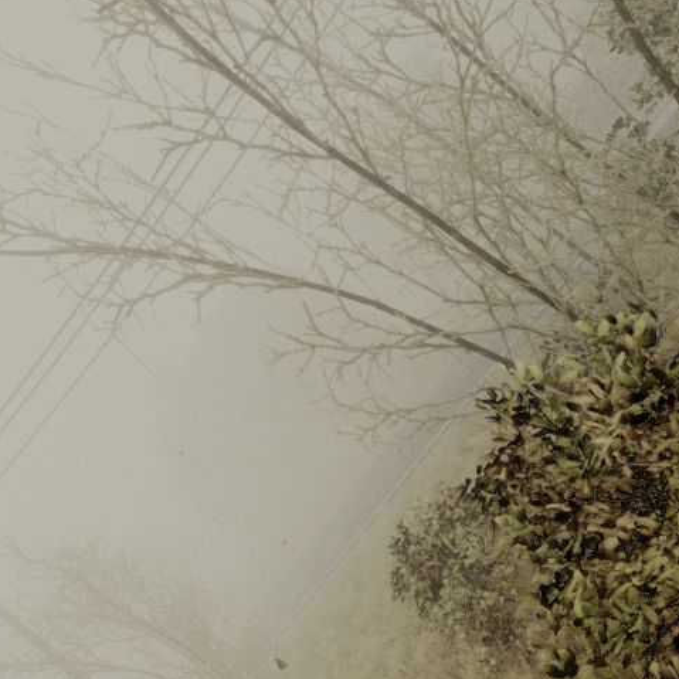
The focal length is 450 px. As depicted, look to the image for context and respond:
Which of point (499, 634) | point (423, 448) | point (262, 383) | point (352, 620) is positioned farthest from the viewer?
point (262, 383)

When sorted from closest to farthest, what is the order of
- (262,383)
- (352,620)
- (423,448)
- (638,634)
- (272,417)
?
(638,634), (352,620), (423,448), (272,417), (262,383)

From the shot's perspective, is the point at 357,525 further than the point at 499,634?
Yes

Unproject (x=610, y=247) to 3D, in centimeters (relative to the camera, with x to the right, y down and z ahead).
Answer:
(250, -86, 427)

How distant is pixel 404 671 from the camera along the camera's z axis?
9.69m

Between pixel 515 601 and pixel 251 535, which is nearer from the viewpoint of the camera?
pixel 515 601

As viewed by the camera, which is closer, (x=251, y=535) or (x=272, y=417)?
(x=272, y=417)

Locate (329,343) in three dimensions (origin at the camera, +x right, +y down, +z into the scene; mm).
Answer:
(-767, 291, 32346)

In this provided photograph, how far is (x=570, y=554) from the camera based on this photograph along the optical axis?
3970mm

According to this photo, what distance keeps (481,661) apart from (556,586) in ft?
13.2

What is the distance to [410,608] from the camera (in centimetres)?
1042

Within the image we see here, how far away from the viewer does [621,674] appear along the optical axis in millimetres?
5545

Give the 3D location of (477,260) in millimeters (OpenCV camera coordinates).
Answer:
(1829, -1066, 6117)

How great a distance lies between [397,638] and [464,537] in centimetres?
460

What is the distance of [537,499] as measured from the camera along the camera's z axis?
3.92 metres

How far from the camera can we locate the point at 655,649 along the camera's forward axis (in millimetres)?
3603

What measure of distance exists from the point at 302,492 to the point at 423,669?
34592 millimetres

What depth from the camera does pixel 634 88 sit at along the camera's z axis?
7.45m
